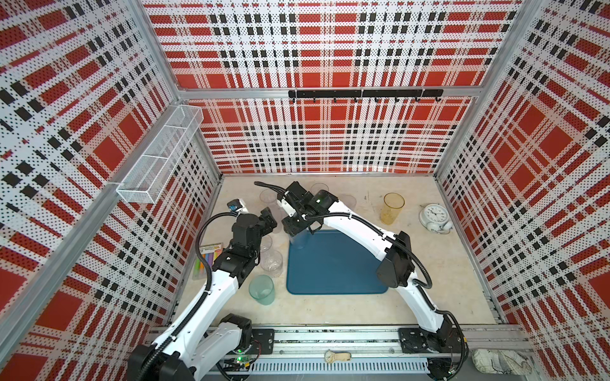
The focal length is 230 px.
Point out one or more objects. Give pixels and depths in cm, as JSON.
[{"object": "green textured plastic cup", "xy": [262, 290], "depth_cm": 84.9}, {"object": "yellow plastic cup", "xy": [392, 204], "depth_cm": 93.3}, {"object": "teal plastic tray", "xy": [319, 262], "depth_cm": 91.1}, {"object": "white wire mesh basket", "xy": [151, 174], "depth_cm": 71.5}, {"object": "black hook rail", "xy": [312, 94], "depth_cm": 89.7}, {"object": "white alarm clock", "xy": [434, 217], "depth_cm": 100.9}]
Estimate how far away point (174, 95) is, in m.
0.893
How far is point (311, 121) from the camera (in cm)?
104.5
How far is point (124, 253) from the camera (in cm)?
67.9
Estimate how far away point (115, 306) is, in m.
0.650
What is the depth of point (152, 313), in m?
0.786
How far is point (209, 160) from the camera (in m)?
1.152
